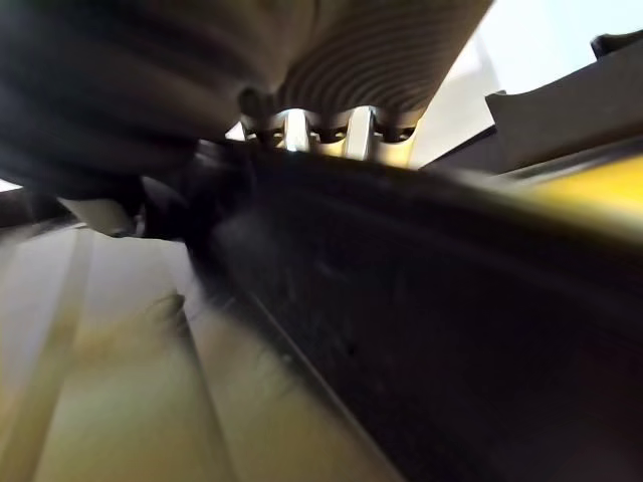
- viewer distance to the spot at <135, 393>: 0.066 m
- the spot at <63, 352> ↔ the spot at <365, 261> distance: 0.081 m
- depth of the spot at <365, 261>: 0.055 m
